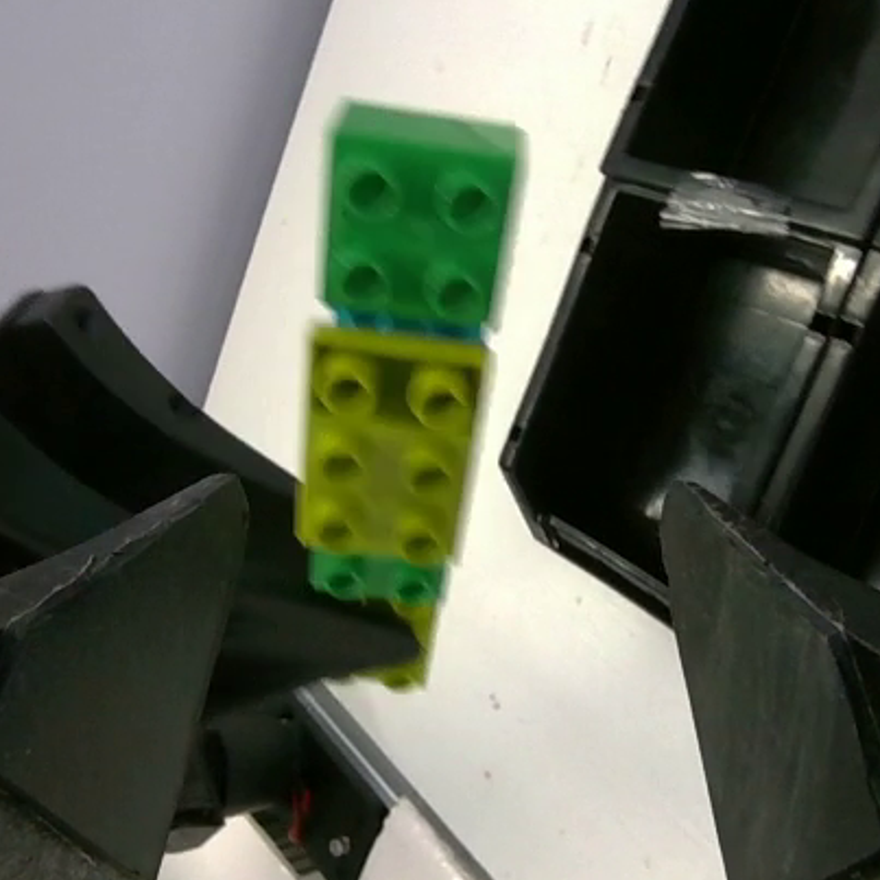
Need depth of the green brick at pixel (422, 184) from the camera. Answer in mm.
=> 136 mm
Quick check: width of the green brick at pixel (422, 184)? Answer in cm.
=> 2.9 cm
